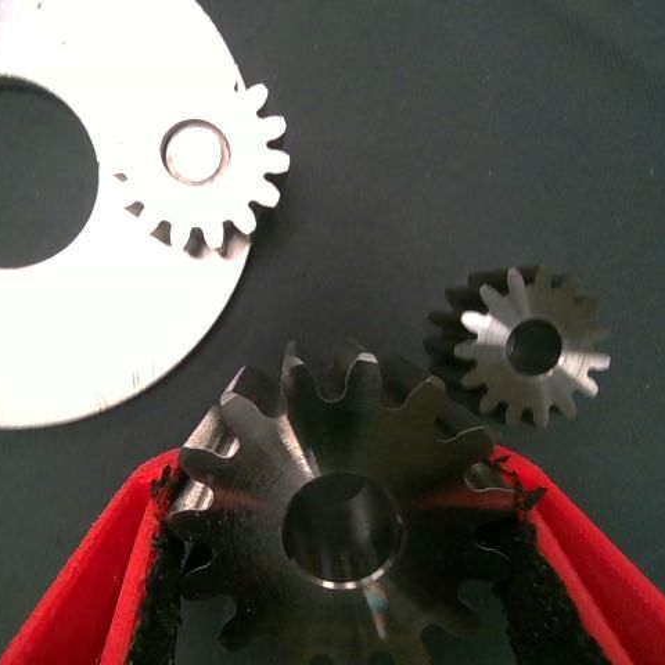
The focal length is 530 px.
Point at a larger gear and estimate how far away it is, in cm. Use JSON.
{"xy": [295, 527], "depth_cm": 8.0}
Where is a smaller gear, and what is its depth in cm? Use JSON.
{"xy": [520, 335], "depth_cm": 14.3}
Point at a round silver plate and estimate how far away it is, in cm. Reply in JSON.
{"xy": [49, 342], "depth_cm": 14.4}
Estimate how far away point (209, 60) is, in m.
0.14
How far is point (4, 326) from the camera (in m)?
0.14
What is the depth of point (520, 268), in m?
0.15
